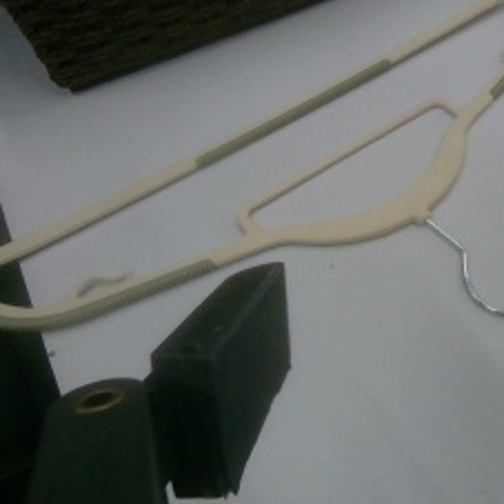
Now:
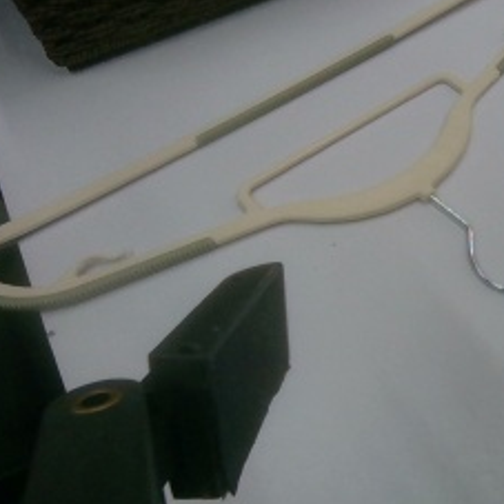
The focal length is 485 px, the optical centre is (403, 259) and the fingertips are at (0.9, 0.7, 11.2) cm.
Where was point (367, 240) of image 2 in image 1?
[364, 262]
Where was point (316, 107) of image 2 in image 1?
[314, 130]
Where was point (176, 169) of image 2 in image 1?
[176, 191]
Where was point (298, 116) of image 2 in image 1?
[297, 139]
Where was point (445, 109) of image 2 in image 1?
[439, 134]
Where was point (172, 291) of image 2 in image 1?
[172, 312]
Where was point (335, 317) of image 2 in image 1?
[332, 337]
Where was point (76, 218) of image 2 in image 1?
[78, 239]
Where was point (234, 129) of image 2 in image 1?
[234, 151]
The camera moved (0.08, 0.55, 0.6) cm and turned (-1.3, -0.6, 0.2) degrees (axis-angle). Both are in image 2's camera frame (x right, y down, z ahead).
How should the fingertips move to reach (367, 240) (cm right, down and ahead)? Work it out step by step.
Match in image 1: (364, 262)
Lens distortion: small
Without the rotation = (364, 262) rotated by (1.3, 0.6, -0.2) degrees = (369, 251)
Shift in y = 251 - 240 = 11 px
Pixels from centre = 251 - 259 = -8 px
Depth = (focal length × move down - pixels from centre × move ahead) / shift = (485 × 0.55 - (-8) × 0.6) / 11 = (266.75 - (-4.8)) / 11 = 271.55 / 11 = 24.7 cm
Right of the camera = (x - centre x) × depth / focal length = (367 - 403) × 24.7 / 485 = -1.8 cm
Down from the camera = (y - centre y) × depth / focal length = (240 - 259) × 24.7 / 485 = -1.0 cm
From the fingertips = (right, down, depth) - fingertips = (-1.8, -1.0, 24.7) - (0.9, 0.7, 11.2) = (-2.7, -1.7, 13.5) cm
Between the fingers? no
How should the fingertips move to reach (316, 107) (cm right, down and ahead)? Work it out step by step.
Match in image 1: (314, 130)
Lens distortion: small
Without the rotation = (314, 130) rotated by (1.3, 0.6, -0.2) degrees = (318, 119)
Shift in y = 119 - 107 = 12 px
Pixels from centre = 119 - 259 = -140 px
Depth = (focal length × move down - pixels from centre × move ahead) / shift = (485 × 0.55 - (-140) × 0.6) / 12 = (266.75 - (-84)) / 12 = 350.75 / 12 = 29.2 cm
Right of the camera = (x - centre x) × depth / focal length = (316 - 403) × 29.2 / 485 = -5.2 cm
Down from the camera = (y - centre y) × depth / focal length = (107 - 259) × 29.2 / 485 = -9.2 cm
From the fingertips = (right, down, depth) - fingertips = (-5.2, -9.2, 29.2) - (0.9, 0.7, 11.2) = (-6.1, -9.9, 18.0) cm
Between the fingers? no
